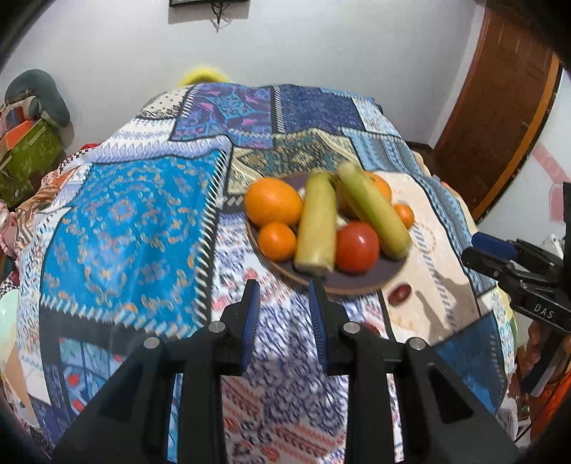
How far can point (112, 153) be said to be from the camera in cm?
27.5

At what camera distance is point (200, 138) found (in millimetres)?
324

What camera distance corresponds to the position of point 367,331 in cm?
7.4

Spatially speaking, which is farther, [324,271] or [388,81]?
[388,81]

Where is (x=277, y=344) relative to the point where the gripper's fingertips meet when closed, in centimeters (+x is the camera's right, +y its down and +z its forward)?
(-0.7, 6.2, 3.7)

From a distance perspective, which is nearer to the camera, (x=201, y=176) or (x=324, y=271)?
(x=324, y=271)

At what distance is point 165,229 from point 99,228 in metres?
0.081

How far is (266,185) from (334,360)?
0.173 m

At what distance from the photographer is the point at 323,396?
0.141 metres

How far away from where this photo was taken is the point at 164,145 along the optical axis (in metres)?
0.301

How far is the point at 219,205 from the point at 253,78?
3.693ft

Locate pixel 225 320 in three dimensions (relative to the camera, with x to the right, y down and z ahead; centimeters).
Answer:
(-2.5, 3.7, 8.3)

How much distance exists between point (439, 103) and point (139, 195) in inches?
90.31

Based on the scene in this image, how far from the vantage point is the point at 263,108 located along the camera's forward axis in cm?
43.5

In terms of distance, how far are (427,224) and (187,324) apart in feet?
1.113

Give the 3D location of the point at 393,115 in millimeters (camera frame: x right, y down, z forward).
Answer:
(863, -927, 1451)

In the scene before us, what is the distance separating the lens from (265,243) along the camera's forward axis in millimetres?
186

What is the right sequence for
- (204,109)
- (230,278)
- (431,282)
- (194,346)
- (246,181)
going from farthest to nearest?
(204,109) > (246,181) > (431,282) > (230,278) > (194,346)

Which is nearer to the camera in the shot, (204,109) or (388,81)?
(204,109)

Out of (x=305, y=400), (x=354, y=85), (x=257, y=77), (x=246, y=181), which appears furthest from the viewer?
(x=354, y=85)

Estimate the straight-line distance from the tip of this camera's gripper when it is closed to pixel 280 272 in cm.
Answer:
7.8

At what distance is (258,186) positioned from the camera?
0.209 m

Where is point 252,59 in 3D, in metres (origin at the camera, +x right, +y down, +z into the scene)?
(-0.185, -0.924, 0.915)

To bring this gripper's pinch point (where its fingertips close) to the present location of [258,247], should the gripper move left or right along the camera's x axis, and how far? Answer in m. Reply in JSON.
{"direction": "left", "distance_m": 0.026}

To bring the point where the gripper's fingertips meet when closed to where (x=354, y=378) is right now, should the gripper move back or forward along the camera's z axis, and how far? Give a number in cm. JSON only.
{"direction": "back", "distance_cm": 7.5}

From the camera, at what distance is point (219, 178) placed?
0.901 feet

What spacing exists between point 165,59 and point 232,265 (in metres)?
1.210
